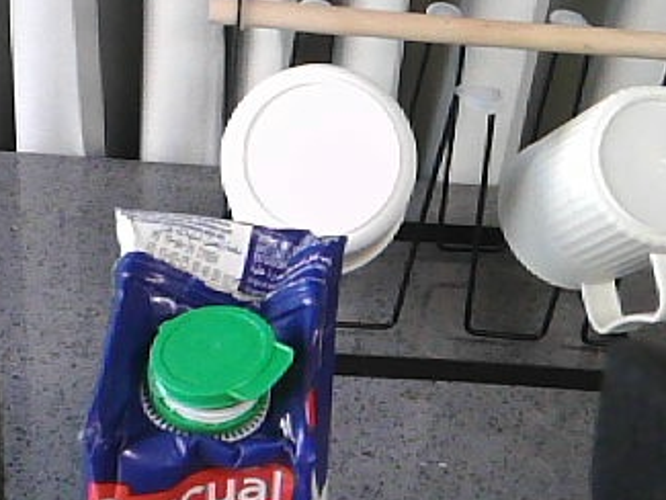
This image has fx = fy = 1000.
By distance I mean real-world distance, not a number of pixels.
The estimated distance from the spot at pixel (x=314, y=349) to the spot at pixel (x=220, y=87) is 42.3 cm.
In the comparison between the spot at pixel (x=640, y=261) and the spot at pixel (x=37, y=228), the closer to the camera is the spot at pixel (x=640, y=261).
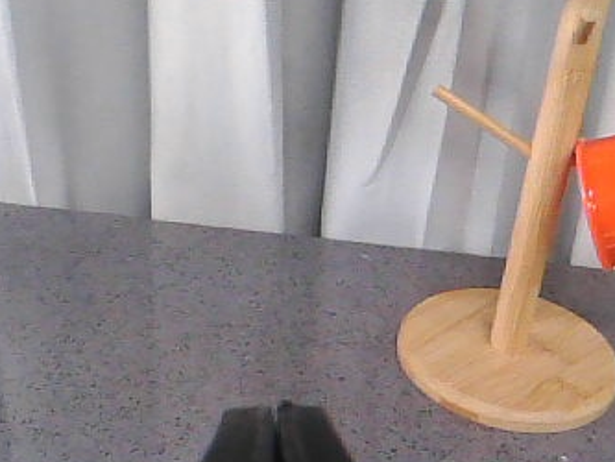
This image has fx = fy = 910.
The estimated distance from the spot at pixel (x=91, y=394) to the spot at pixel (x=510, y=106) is 34.1 cm.
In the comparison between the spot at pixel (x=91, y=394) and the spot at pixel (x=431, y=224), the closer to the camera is the spot at pixel (x=91, y=394).
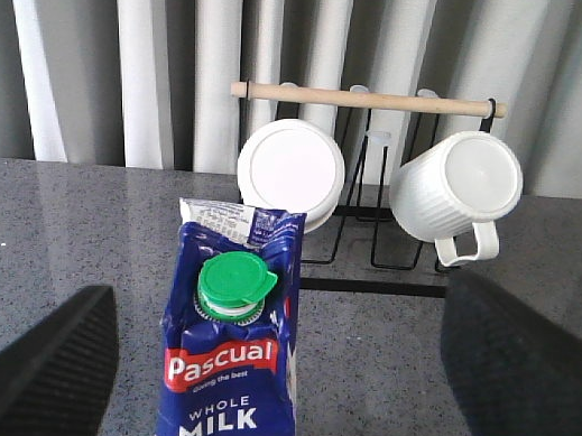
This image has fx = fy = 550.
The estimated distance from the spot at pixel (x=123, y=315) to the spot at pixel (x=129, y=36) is 29.9 cm.
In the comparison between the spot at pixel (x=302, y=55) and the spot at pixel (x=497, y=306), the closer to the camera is the spot at pixel (x=497, y=306).
